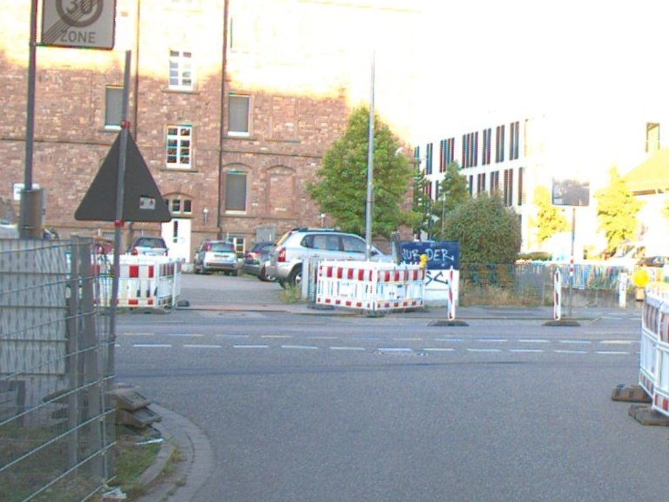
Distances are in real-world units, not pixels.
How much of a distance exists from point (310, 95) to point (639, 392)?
195 feet

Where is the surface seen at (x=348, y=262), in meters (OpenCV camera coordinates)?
(0.41, 0.32, 39.76)

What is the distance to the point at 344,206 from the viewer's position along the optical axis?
66150mm

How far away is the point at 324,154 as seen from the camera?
241ft

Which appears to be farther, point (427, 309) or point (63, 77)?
point (63, 77)

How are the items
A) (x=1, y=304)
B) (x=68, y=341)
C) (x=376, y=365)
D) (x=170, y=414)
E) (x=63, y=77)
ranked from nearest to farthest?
(x=1, y=304)
(x=68, y=341)
(x=170, y=414)
(x=376, y=365)
(x=63, y=77)

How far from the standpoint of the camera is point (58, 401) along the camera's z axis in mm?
7949

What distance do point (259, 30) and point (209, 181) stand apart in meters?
7.91

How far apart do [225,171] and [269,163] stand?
232 cm

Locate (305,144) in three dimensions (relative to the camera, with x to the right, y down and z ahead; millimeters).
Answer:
(-1471, -5268, 73454)

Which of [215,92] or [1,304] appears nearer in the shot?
[1,304]

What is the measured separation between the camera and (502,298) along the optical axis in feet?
123

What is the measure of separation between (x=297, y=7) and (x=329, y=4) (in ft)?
5.56

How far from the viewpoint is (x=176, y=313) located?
31928 millimetres

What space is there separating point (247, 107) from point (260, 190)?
4129 millimetres

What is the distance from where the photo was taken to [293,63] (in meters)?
73.3

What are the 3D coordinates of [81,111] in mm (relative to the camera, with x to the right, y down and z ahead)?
(-12427, -6609, 71159)

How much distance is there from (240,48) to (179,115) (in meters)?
4.76

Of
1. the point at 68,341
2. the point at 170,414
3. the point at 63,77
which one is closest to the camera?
the point at 68,341

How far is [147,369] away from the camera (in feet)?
58.3

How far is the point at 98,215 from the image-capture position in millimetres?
71261

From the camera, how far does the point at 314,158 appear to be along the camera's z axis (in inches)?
2889

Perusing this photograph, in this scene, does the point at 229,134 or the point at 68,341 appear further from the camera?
the point at 229,134
